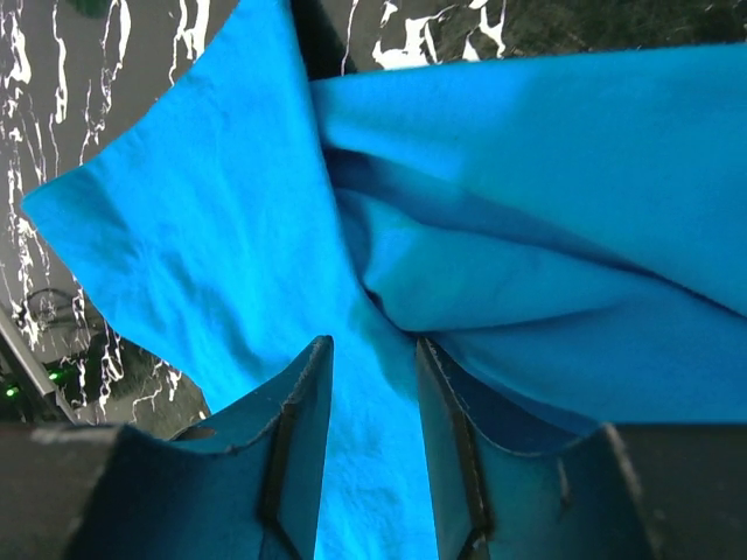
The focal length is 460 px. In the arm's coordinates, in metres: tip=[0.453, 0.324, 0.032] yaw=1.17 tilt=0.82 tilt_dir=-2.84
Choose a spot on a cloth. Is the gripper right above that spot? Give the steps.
Cloth: at (538, 212)
Where the gripper would land: (377, 341)
Offset right in the image ≈ 0.048 m
Offset up in the image ≈ 0.045 m
Image right, in the arm's axes = (cos(yaw), sin(yaw)) = (cos(1.17), sin(1.17)) = (0.390, 0.921)
Image up, in the arm's axes = (-sin(yaw), cos(yaw)) = (-0.921, 0.390)
Move = offset right × image right + offset up × image up = 0.048 × (0.390, 0.921) + 0.045 × (-0.921, 0.390) = (-0.023, 0.062) m
Target = tip + move = (0.453, 0.324) + (-0.023, 0.062) = (0.430, 0.386) m
Length of the move = √((-0.023)² + 0.062²) = 0.066 m
Lined up (within 0.02 m)? 0.066 ≥ 0.02, so no
